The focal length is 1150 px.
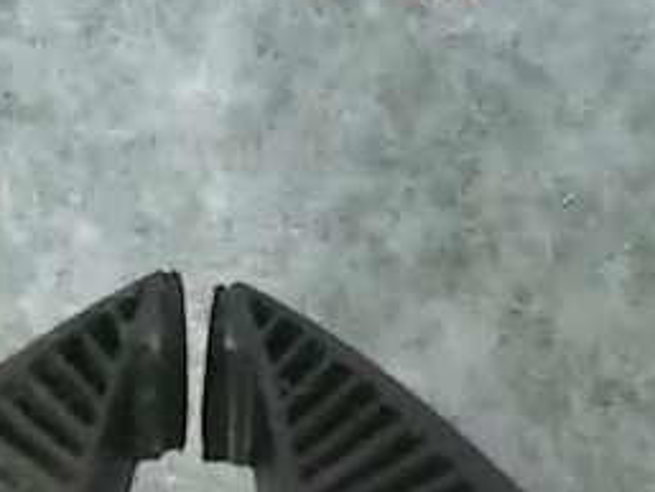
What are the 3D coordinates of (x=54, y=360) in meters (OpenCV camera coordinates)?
(-0.026, 0.011, 0.111)

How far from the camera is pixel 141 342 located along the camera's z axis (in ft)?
0.380

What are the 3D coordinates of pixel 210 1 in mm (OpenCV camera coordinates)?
(-17, -36, 166)

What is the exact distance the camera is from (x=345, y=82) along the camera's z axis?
6.58 inches

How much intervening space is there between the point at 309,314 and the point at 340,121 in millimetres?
28

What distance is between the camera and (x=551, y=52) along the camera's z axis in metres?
0.168

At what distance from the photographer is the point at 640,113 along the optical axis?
0.169 m

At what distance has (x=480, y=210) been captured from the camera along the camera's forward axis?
0.169 metres

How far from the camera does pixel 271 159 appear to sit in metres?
0.168

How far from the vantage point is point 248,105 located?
167 mm

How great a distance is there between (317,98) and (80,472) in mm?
82

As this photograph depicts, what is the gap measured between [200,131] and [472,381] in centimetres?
5.3

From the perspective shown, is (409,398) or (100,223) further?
(100,223)

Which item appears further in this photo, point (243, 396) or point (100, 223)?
point (100, 223)

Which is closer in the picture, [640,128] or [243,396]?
[243,396]

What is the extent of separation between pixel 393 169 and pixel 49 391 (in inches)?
2.88

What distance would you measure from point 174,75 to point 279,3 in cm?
1.9

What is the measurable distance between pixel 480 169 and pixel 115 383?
0.248 feet

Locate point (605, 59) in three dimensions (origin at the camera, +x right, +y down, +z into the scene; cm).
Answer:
(4.0, -2.7, 16.8)

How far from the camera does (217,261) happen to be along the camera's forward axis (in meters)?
0.168

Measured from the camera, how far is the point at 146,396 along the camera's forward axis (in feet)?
0.378
